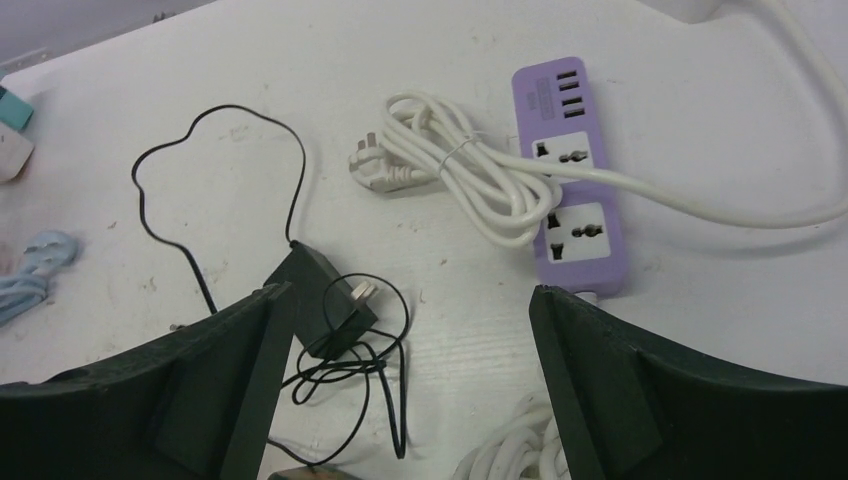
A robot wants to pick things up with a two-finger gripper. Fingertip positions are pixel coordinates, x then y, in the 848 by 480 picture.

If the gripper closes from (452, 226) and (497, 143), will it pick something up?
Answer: Yes

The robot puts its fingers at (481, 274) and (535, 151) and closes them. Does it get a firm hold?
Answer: Yes

